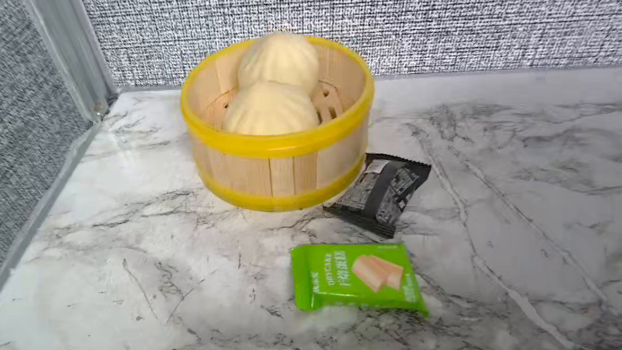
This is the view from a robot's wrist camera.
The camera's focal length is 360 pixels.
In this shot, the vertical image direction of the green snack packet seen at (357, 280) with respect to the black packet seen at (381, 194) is down.
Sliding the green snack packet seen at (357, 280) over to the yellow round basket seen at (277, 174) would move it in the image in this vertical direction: up.
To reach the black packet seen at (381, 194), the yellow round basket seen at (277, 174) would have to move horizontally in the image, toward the right.
